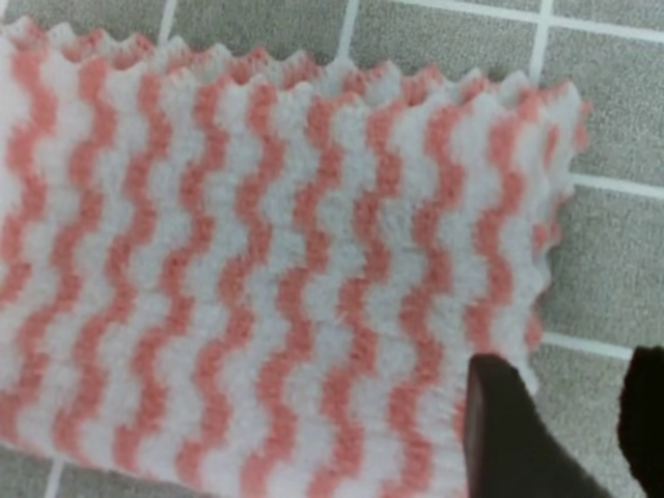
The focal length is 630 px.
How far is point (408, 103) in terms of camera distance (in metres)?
0.166

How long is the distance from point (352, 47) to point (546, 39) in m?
0.050

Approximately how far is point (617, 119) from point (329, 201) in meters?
0.076

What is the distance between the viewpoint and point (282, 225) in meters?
0.164

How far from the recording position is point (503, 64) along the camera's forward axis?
16.6cm

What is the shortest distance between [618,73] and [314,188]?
0.083 meters

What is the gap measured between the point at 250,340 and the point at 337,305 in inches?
0.92

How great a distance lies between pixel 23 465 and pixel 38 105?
0.310ft

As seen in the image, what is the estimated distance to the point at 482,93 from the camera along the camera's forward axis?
0.157 meters

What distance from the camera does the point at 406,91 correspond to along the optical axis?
16.7 centimetres

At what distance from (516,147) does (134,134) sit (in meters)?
0.099

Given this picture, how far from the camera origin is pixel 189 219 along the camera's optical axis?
16.6 cm

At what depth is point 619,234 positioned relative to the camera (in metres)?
0.158

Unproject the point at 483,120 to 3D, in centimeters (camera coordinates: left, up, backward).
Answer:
(-4.1, 3.6, -15.8)

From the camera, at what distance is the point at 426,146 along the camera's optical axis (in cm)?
16.2

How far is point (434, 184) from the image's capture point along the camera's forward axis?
0.161 m

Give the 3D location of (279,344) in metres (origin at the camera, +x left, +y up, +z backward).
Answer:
(0.010, -0.019, -0.155)

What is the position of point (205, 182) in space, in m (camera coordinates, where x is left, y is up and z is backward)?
(0.031, 0.023, -0.168)
